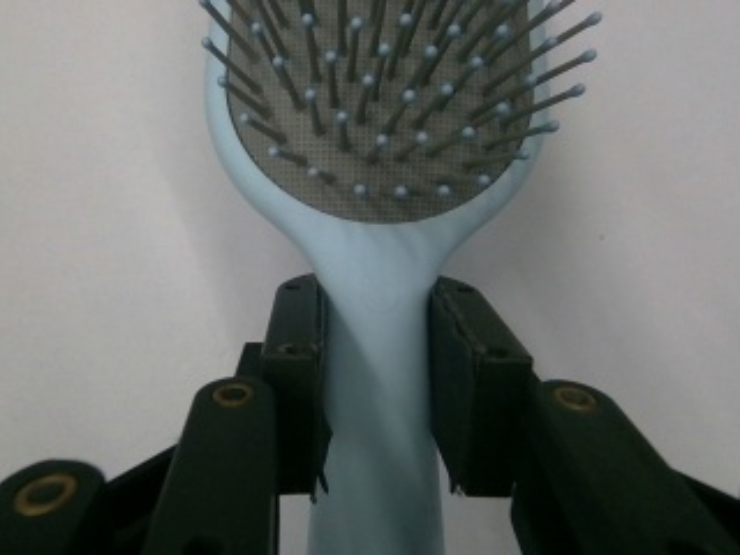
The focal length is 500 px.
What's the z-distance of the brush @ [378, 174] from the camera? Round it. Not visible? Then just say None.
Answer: 9 centimetres
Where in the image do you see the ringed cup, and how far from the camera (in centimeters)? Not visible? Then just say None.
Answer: None
